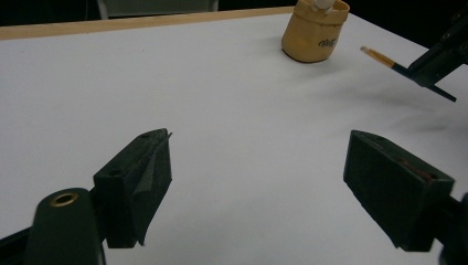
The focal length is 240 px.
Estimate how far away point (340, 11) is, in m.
0.329
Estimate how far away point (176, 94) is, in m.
0.275
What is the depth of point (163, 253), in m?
0.154
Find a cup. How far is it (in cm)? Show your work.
Position in the image: (315, 33)
Edges: (290, 19), (338, 38)
Size in the image = √((338 − 290)² + (38 − 19)²) = 52 px
Real size ≈ 8.0 cm
Distance from the camera = focal length × real size ÷ size in the image = 240 × 8.0 ÷ 52 = 36.9 cm
